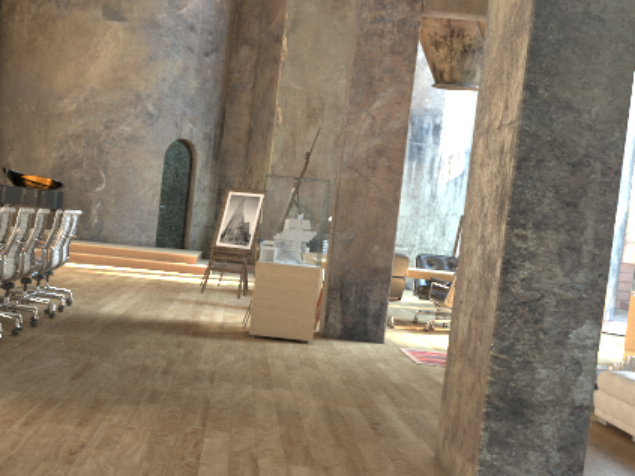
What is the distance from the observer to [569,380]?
575 centimetres

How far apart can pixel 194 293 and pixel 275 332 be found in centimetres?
610

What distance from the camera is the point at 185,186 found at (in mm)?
27700

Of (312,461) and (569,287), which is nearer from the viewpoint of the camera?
(569,287)

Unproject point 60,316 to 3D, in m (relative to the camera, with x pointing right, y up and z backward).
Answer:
(-2.47, -0.75, -12.52)

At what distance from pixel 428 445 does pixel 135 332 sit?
502 centimetres

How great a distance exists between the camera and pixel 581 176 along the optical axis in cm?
574

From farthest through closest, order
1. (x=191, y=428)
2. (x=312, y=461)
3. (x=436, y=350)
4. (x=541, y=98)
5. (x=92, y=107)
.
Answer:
(x=92, y=107), (x=436, y=350), (x=191, y=428), (x=312, y=461), (x=541, y=98)

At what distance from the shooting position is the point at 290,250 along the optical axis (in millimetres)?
24899

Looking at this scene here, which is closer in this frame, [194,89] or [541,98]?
[541,98]

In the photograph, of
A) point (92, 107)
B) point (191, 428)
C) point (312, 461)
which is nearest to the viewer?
point (312, 461)

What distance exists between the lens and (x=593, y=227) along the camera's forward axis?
5.74 meters

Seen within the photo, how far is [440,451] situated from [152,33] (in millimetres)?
21098

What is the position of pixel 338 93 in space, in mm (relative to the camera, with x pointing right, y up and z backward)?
(291, 2168, -20336)

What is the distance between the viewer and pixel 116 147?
26.6m

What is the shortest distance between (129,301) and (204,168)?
12.6m

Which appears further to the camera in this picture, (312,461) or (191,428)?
(191,428)

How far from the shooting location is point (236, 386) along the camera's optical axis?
8.73 metres

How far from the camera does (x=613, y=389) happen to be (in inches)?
343

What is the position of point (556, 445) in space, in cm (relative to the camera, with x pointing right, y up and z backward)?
(100, -88, -575)

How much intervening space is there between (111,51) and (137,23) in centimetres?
77

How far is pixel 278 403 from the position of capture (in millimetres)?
8167

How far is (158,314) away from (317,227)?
38.3 m
